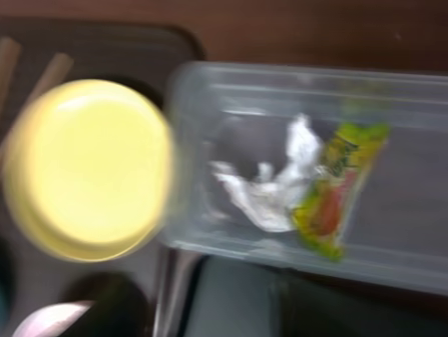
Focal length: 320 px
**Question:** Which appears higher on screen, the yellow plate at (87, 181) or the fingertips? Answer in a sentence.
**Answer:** The yellow plate at (87, 181) is higher in the image.

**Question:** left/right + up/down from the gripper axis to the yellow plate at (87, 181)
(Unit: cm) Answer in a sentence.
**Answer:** It's 12.3 cm to the left and 7.8 cm down in the gripper's frame.

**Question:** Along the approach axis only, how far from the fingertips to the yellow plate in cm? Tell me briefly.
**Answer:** Still 24.7 cm.

